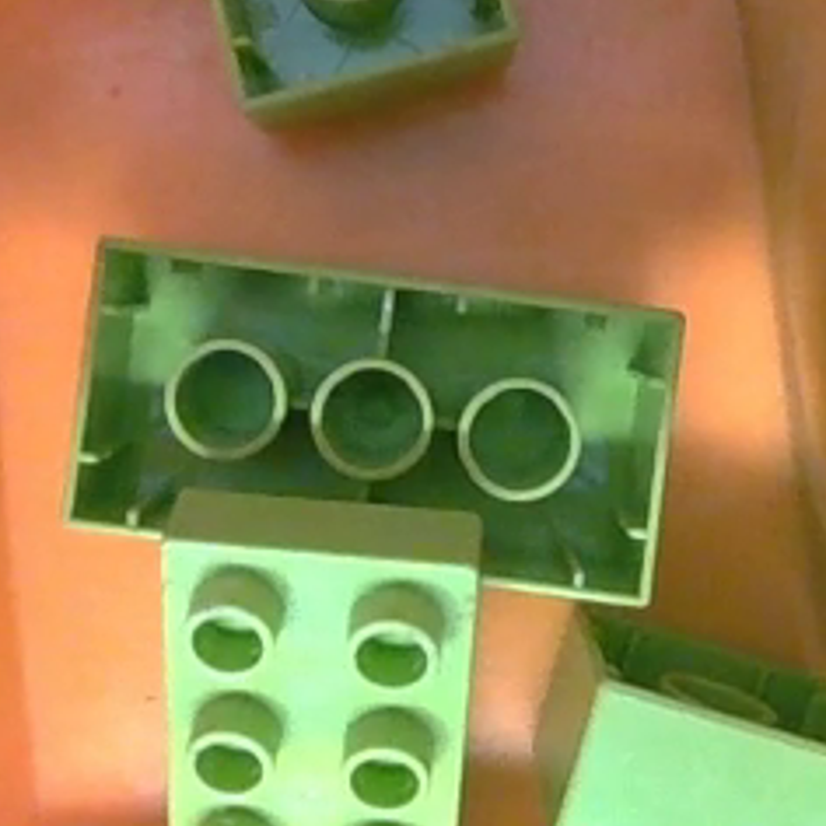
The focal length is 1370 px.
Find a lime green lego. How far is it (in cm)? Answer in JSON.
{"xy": [320, 617], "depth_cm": 13.4}
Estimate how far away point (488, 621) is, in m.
0.167
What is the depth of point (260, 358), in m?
0.146
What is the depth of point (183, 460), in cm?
15.1
